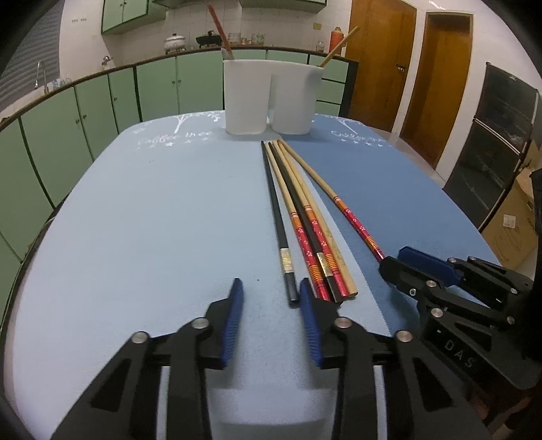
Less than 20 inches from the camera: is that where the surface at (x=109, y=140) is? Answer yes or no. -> no
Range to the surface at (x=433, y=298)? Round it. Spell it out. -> three inches
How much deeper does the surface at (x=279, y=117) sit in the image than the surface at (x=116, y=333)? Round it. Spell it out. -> eight inches
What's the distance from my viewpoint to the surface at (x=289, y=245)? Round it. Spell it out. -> six inches
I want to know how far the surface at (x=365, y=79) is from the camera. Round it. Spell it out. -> seventy-one inches
